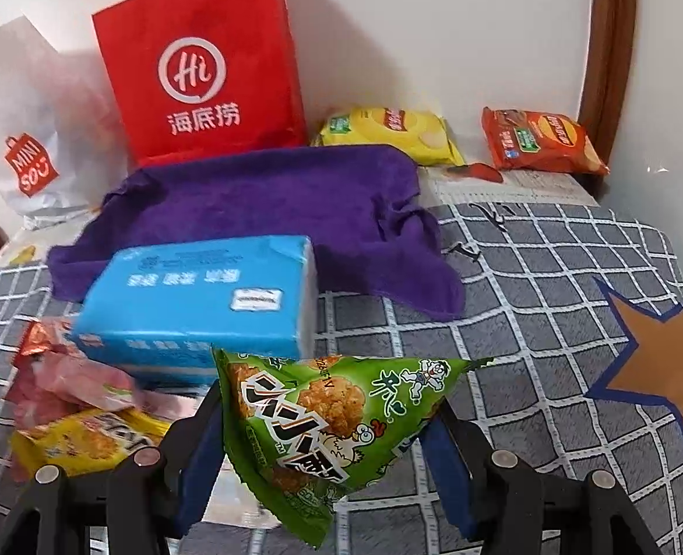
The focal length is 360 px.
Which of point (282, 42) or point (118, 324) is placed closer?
point (118, 324)

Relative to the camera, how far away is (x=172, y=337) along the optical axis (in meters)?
0.179

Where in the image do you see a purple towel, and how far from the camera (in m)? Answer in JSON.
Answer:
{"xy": [260, 203], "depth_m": 0.373}

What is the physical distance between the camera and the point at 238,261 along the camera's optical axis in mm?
213

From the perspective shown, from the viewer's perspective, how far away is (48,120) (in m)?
0.310

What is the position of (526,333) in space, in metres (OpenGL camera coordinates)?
(0.130, -0.037, -0.227)

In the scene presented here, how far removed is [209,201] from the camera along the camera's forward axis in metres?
0.390

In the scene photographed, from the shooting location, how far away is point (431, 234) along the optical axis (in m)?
0.274

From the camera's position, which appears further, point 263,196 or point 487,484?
point 263,196

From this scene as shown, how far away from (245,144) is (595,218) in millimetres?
420

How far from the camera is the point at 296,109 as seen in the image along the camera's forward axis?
0.408 metres

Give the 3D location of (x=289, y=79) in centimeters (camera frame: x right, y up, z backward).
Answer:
(-5.5, 22.0, -35.3)

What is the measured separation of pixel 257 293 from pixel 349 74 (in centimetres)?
39.4

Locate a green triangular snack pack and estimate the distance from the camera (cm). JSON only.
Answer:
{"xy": [330, 424], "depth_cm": 9.0}

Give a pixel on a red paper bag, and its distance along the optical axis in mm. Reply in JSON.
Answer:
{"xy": [201, 74], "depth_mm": 343}

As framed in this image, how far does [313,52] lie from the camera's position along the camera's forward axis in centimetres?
42.4

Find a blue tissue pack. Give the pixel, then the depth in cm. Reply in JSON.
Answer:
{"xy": [201, 302], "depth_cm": 19.1}

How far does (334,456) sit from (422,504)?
10.2cm

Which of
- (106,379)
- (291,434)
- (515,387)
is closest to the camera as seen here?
(291,434)

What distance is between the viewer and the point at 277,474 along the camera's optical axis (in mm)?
94

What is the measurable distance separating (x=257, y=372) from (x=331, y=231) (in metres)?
0.228
